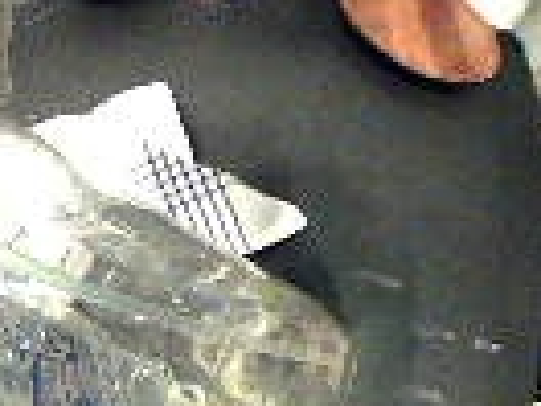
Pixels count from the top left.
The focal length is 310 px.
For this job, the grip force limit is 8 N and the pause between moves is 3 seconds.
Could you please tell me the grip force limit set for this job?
8 N
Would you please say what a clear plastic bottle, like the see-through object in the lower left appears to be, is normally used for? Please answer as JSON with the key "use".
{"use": "holding liquids"}
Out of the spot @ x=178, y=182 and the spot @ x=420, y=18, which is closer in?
The spot @ x=178, y=182.
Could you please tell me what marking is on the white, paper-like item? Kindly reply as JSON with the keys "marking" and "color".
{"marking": "crossing lines forming a grid", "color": "dark"}
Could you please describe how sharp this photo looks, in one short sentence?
The photo is blurry and low in resolution, with little fine detail.
